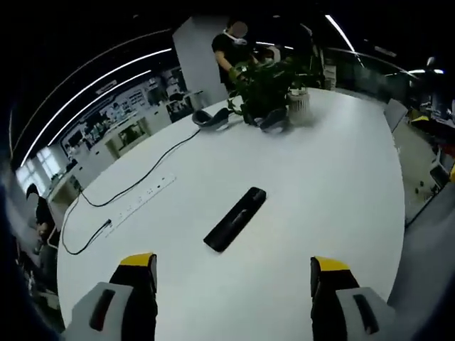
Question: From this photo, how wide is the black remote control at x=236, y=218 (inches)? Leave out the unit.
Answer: 1.6

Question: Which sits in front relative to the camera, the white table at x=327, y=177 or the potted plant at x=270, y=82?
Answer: white table

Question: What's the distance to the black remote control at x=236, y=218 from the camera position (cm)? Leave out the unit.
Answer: 26.6

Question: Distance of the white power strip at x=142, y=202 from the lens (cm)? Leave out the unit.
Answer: 36.5

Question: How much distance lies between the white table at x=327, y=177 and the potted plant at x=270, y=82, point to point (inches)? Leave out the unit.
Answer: 15.5

